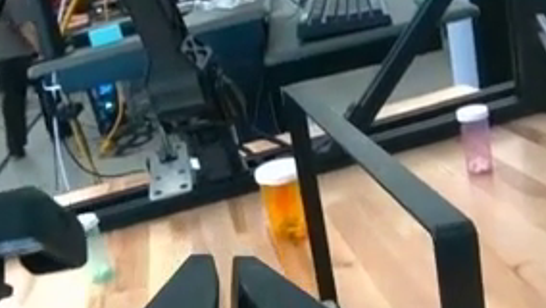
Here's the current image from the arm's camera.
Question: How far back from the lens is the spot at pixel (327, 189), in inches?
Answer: 25.7 inches

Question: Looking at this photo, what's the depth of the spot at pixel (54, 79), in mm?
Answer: 1112 millimetres

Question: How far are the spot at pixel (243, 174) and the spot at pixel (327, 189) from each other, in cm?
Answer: 10.3 centimetres

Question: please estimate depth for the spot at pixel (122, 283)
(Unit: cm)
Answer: 54.8 centimetres

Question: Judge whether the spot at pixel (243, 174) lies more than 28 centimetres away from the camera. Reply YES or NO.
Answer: YES

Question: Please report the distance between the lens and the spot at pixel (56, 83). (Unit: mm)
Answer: 1114 millimetres

